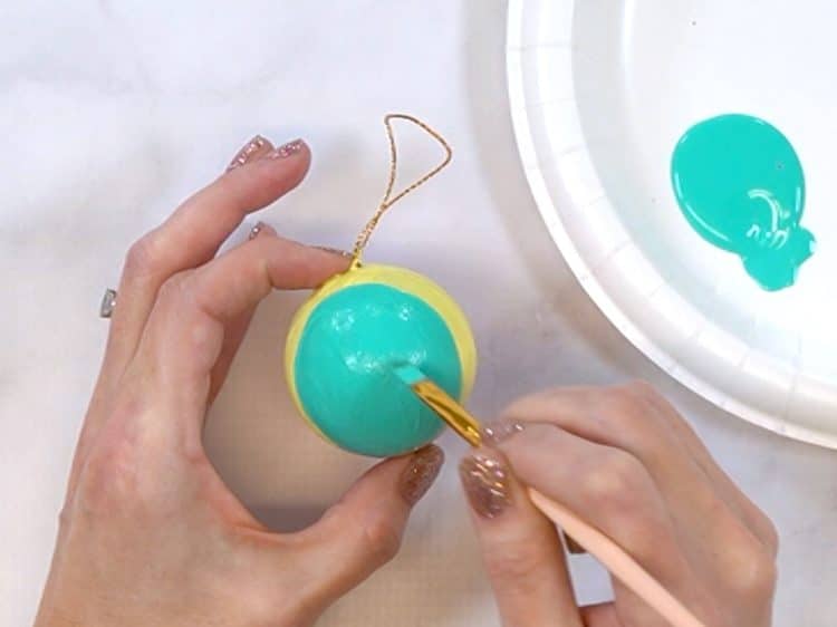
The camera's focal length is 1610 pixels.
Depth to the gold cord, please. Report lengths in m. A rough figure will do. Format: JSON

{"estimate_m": 0.40}

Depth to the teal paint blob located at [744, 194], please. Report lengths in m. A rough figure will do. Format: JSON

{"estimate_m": 0.39}

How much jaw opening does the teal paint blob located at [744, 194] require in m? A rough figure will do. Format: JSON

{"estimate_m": 0.03}

